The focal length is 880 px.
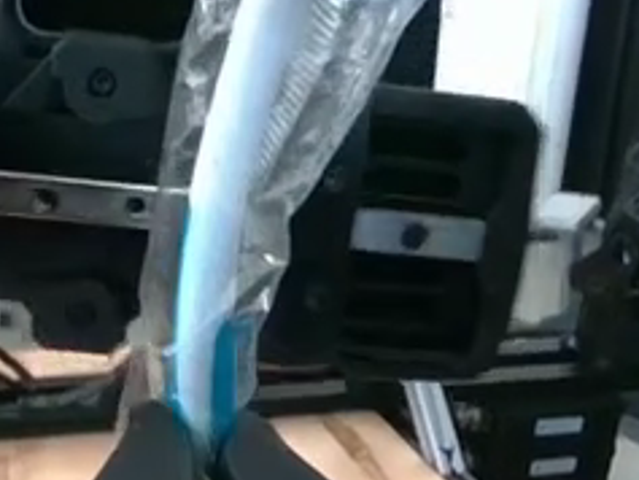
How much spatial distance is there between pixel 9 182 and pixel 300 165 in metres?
0.099

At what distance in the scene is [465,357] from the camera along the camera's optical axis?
0.206 meters

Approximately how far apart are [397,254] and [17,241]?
3.27 inches

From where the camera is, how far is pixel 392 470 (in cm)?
65.9

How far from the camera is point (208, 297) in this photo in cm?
9.9

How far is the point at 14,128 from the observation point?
7.06 inches

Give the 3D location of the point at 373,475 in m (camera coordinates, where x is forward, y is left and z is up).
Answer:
(0.650, -0.037, -0.172)

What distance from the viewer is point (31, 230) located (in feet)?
0.597

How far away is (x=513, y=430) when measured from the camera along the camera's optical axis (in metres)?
0.797

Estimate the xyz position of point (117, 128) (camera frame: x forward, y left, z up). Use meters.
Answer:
(0.184, 0.043, 0.024)

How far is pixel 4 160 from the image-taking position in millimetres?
179

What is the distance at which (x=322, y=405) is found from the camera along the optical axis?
2.414 ft

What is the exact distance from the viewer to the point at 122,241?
188 mm

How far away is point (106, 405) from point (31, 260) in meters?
0.508

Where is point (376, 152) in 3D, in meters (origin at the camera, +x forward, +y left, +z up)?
(0.192, -0.011, 0.018)
